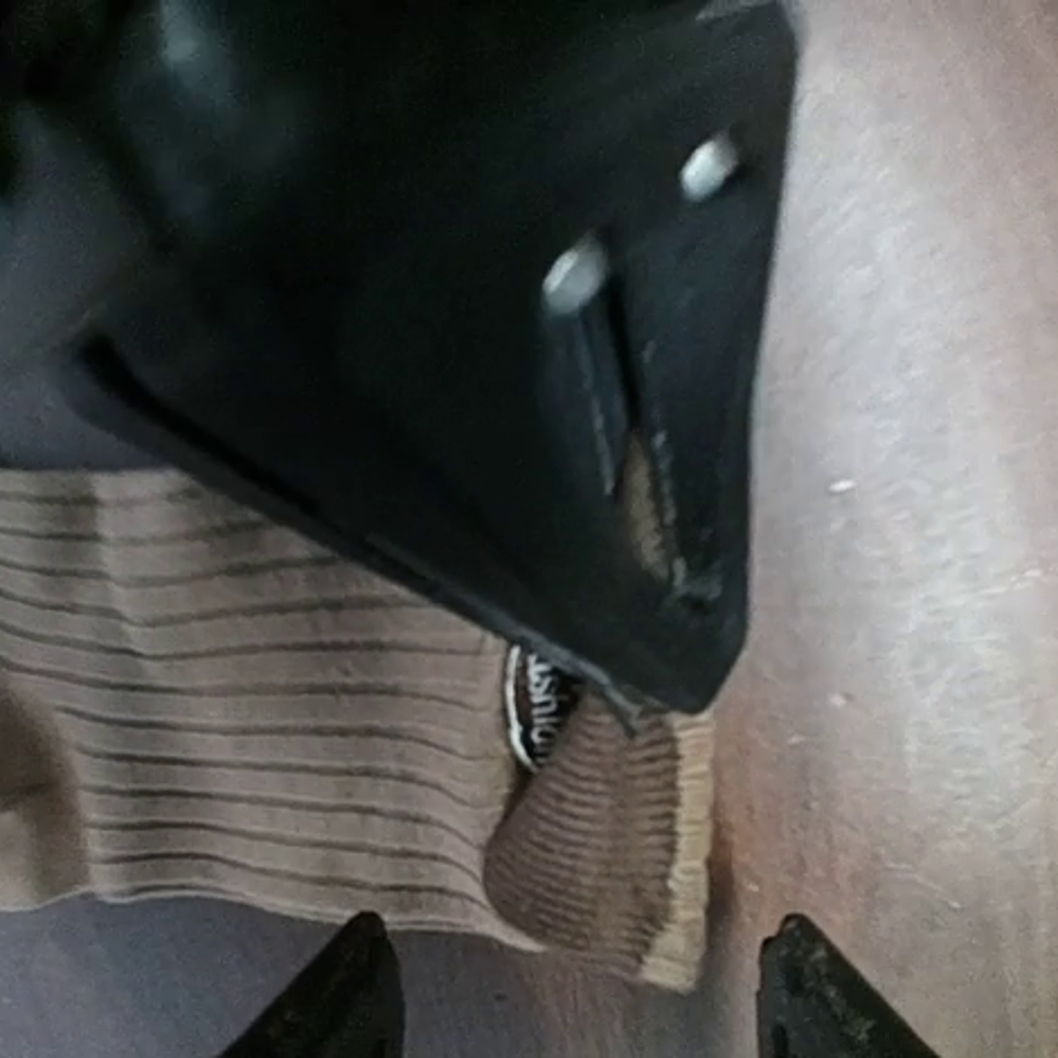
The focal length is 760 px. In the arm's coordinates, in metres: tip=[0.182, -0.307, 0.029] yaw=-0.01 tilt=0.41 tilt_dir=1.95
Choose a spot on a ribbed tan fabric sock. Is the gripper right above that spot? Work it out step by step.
Ribbed tan fabric sock: pixel (163, 698)
Spot straight below the gripper: (591, 915)
Offset right in the image ≈ -0.078 m
Offset up in the image ≈ 0.027 m
Image right, in the arm's axes = (cos(yaw), sin(yaw)) = (cos(-0.01), sin(-0.01)) = (1.000, -0.010)
Image up, in the arm's axes = (-sin(yaw), cos(yaw)) = (0.010, 1.000)
Move = offset right × image right + offset up × image up = -0.078 × (1.000, -0.010) + 0.027 × (0.010, 1.000) = (-0.078, 0.028) m
Target = tip + move = (0.182, -0.307) + (-0.078, 0.028) = (0.104, -0.279) m
Distance to move = √((-0.078)² + 0.028²) = 0.083 m
Lined up (within 0.02 m)? 0.083 ≥ 0.02, so no
